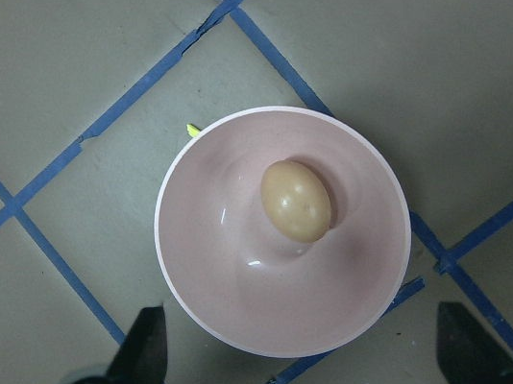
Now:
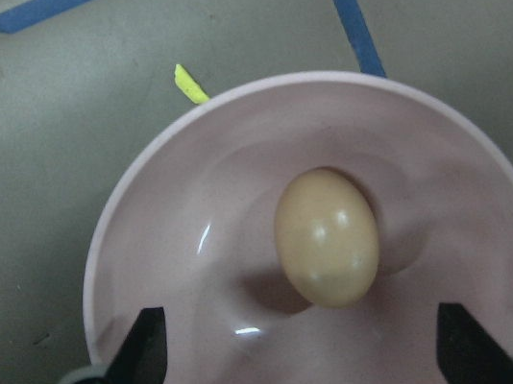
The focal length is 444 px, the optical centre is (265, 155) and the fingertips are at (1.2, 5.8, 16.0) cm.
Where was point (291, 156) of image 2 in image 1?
[263, 157]
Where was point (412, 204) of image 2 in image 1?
[346, 173]
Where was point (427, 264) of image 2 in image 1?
[365, 208]
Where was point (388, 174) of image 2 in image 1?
[322, 155]
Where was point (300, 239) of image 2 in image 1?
[274, 204]
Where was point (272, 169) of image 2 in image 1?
[254, 167]
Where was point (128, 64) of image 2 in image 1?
[161, 133]
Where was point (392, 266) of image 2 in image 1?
[347, 211]
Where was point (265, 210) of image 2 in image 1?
[258, 193]
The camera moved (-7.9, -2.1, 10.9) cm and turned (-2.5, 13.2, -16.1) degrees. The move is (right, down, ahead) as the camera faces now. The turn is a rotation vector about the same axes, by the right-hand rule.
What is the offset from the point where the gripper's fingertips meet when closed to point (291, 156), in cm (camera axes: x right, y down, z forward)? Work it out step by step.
Same point in image 1: (263, 157)
Lens distortion: small
Without the rotation = (263, 157) rotated by (2.5, -13.2, 16.1) degrees = (162, 122)
Disparity in x = 162 − 291 = -129 px
Pixels from centre = 162 − 265 = -103 px
Depth = (focal length × move right − pixels from centre × move ahead) ÷ disparity = (444 × (-7.9) − (-103) × 10.9) ÷ (-129) = (-3507.6 − (-1122.7)) ÷ (-129) = -2384.9 ÷ (-129) = 18.5 cm
Right of the camera = (x − centre x) × depth ÷ focal length = (291 − 265) × 18.5 ÷ 444 = 1.1 cm
Down from the camera = (y − centre y) × depth ÷ focal length = (156 − 155) × 18.5 ÷ 444 = 0.0 cm
Offset = (right, down, depth) − fingertips = (1.1, 0.0, 18.5) − (1.2, 5.8, 16.0) = (-0.1, -5.8, 2.5) cm
Between the fingers? no
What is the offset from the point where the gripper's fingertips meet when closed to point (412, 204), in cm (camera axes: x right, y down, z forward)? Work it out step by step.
Same point in image 1: (346, 173)
Lens distortion: small
Without the rotation = (346, 173) rotated by (2.5, -13.2, 16.1) degrees = (239, 161)
Disparity in x = 239 − 412 = -173 px
Pixels from centre = 239 − 265 = -26 px
Depth = (focal length × move right − pixels from centre × move ahead) ÷ disparity = (444 × (-7.9) − (-26) × 10.9) ÷ (-173) = (-3507.6 − (-283.4)) ÷ (-173) = -3224.2 ÷ (-173) = 18.6 cm
Right of the camera = (x − centre x) × depth ÷ focal length = (412 − 265) × 18.6 ÷ 444 = 6.2 cm
Down from the camera = (y − centre y) × depth ÷ focal length = (204 − 155) × 18.6 ÷ 444 = 2.1 cm
Offset = (right, down, depth) − fingertips = (6.2, 2.1, 18.6) − (1.2, 5.8, 16.0) = (5.0, -3.7, 2.6) cm
Between the fingers? no
